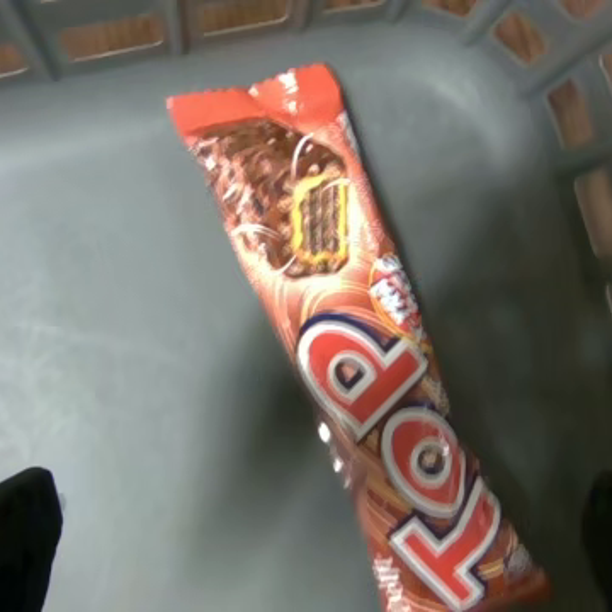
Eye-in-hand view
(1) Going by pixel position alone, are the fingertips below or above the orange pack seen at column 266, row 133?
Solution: In the photo, the fingertips are below the orange pack seen at column 266, row 133.
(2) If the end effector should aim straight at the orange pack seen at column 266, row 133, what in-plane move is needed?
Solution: You'd go 1.4 cm left and 4.7 cm up.
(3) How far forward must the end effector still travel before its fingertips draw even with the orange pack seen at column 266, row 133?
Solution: It's 9.7 cm.
